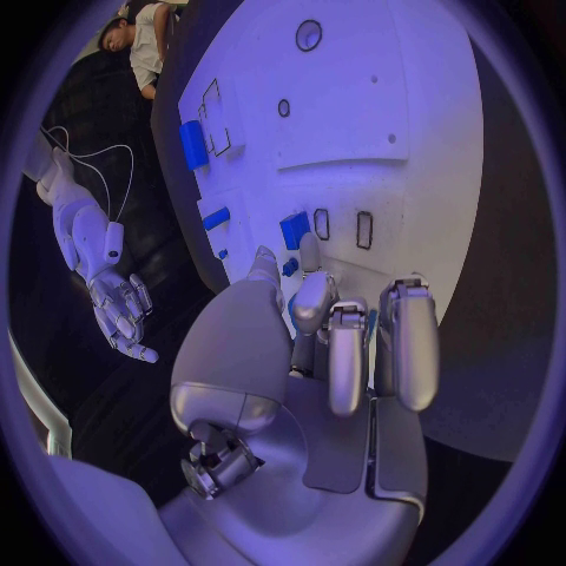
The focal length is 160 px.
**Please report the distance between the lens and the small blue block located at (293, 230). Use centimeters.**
12.8

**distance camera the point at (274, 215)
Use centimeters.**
17.2

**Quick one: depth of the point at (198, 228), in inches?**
14.7

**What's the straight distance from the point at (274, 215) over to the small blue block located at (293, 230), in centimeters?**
5.5

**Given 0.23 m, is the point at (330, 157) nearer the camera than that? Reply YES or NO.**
YES

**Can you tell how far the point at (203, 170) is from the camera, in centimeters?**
23.0

